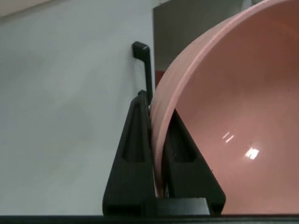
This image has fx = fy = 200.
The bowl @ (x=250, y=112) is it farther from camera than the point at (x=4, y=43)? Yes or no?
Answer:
Yes
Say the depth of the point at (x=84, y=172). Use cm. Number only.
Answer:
27.6
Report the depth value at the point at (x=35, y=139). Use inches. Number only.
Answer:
7.6
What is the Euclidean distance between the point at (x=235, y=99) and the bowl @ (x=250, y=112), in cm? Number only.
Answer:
1.8
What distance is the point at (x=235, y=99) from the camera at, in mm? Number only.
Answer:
169
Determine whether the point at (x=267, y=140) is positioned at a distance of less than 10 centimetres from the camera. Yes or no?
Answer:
No
